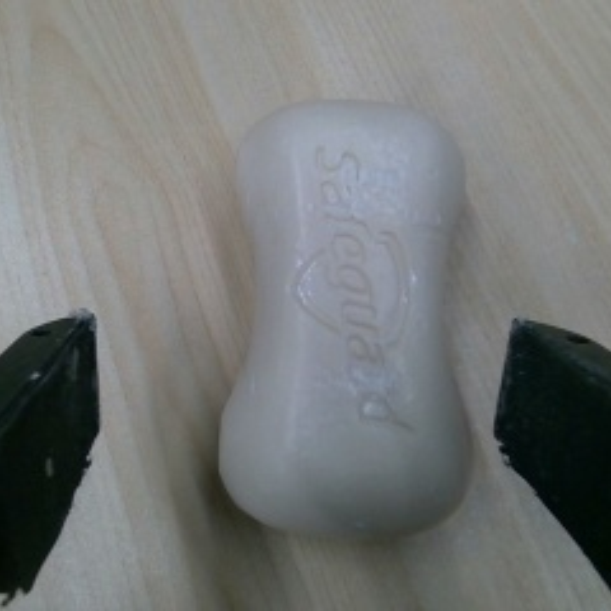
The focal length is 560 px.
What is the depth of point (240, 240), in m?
0.14
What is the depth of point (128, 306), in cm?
14.1
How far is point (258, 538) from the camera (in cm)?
13.0
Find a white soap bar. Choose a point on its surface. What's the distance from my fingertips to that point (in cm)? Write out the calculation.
Where the fingertips would meet: pixel (287, 337), depth: about 11.2 cm
White soap bar: pixel (344, 446), depth: about 10.5 cm
Ahead = object depth - fingertip depth = 10.5 - 11.2 = -0.7 cm
Right of the fingertips: about 1.0 cm
Down from the fingertips: about 2.0 cm
Straight-line distance = sqrt(ahead^2 + right^2 + down^2) = sqrt((-0.7)^2 + 1.0^2 + 2.0^2) = 2.3 cm
